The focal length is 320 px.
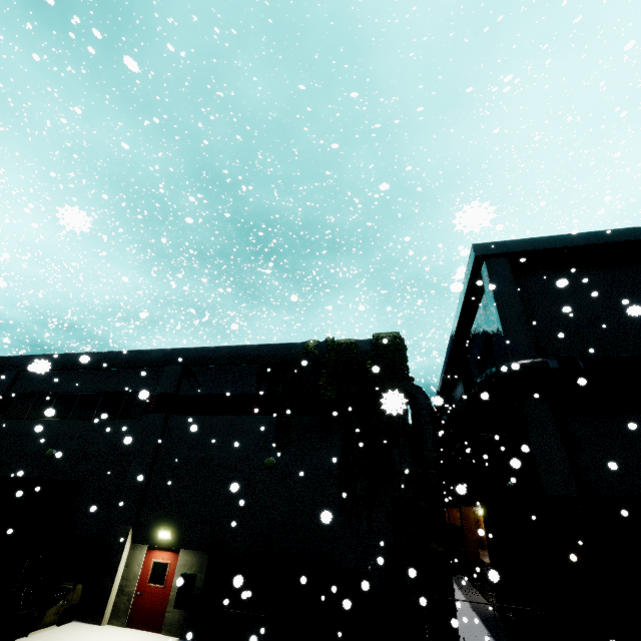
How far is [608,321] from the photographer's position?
13.2 meters

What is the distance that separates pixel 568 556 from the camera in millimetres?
9586

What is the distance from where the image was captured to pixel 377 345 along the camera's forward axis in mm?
14352

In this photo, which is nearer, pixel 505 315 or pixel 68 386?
pixel 505 315

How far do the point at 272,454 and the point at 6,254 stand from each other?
11.1 meters

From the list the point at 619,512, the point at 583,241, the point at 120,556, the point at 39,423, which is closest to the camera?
the point at 619,512

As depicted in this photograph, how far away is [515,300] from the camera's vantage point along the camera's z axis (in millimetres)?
14039

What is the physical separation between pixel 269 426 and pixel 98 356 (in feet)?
37.1

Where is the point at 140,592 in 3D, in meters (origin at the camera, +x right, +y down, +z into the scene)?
(-6.64, 10.04, 11.84)

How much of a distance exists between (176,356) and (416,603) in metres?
14.2

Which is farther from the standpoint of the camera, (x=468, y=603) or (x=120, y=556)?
(x=468, y=603)

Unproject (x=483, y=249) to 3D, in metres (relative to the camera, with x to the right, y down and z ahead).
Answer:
(7.78, -3.38, 15.33)

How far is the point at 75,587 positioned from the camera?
11.7 m

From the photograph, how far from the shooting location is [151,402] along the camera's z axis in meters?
15.9

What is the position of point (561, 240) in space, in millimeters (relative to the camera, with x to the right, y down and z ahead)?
(10986, -3631, 14617)

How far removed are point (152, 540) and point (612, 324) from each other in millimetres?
20413

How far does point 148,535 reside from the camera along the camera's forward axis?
12734 mm

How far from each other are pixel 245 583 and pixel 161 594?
3229mm

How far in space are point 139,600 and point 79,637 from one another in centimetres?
179

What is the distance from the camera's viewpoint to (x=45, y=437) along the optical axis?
16219 millimetres

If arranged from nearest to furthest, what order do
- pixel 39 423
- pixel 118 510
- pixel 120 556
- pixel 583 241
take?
pixel 120 556, pixel 118 510, pixel 583 241, pixel 39 423

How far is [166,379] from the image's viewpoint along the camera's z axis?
16078mm
